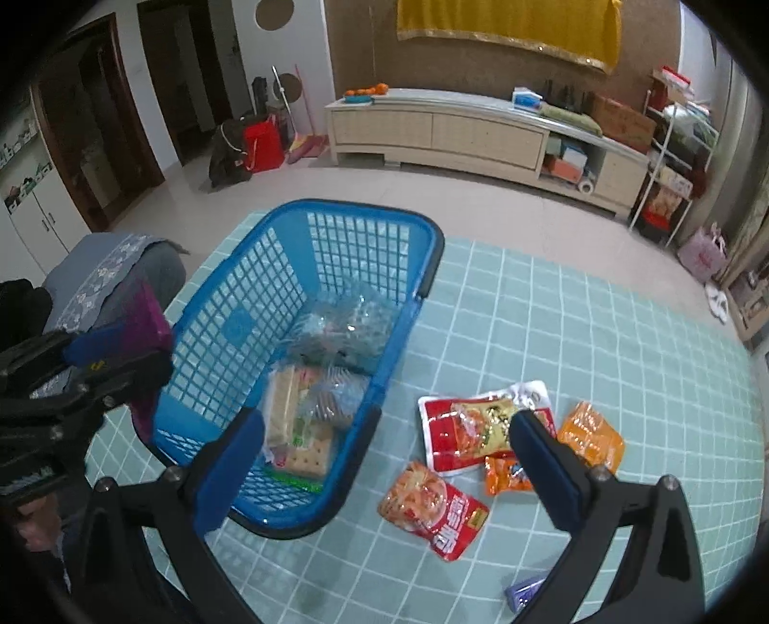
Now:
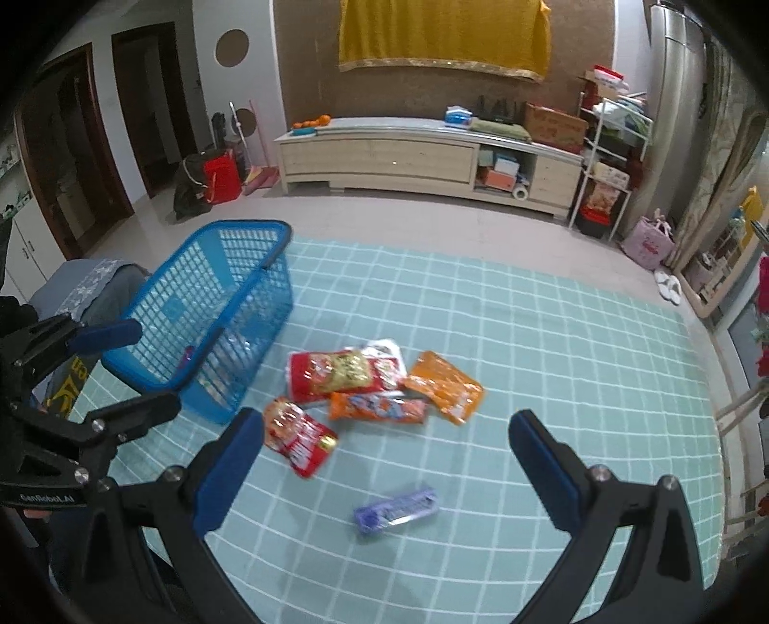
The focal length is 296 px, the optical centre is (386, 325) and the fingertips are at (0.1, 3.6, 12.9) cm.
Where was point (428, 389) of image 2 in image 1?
[580, 446]
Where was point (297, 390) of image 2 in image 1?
[439, 454]
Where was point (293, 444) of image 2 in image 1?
[438, 526]
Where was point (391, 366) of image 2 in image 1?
[545, 420]
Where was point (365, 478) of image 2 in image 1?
[516, 553]
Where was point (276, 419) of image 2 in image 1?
[413, 495]
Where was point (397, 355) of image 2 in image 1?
[548, 405]
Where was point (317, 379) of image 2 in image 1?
[467, 440]
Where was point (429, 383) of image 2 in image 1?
[581, 439]
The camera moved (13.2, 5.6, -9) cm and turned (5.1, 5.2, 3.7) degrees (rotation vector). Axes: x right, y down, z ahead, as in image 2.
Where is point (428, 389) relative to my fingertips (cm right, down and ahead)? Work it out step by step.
In image 1: (580, 446)
Lens distortion: too large to triangulate
Depth ≈ 31.9 cm
Right of the camera ≈ 4.7 cm
Down from the camera ≈ 7.0 cm
From the fingertips = (right, down, depth) − fingertips = (4.7, 7.0, 31.9) − (0.1, 3.6, 12.9) = (4.6, 3.4, 19.0) cm
Between the fingers? no
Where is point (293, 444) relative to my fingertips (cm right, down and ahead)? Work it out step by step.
In image 1: (438, 526)
Lens distortion: too large to triangulate
Depth ≈ 27.6 cm
Right of the camera ≈ -9.5 cm
Down from the camera ≈ 12.2 cm
From the fingertips = (right, down, depth) − fingertips = (-9.5, 12.2, 27.6) − (0.1, 3.6, 12.9) = (-9.6, 8.6, 14.7) cm
Between the fingers? no
